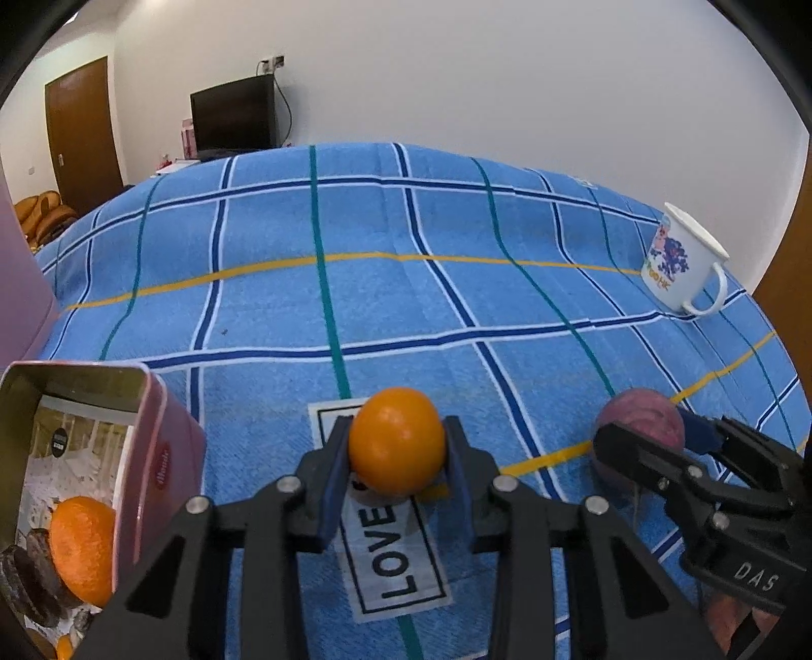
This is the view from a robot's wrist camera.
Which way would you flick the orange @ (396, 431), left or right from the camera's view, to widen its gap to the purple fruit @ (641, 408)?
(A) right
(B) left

B

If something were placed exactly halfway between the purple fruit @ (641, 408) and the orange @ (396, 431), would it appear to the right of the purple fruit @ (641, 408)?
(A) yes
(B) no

B

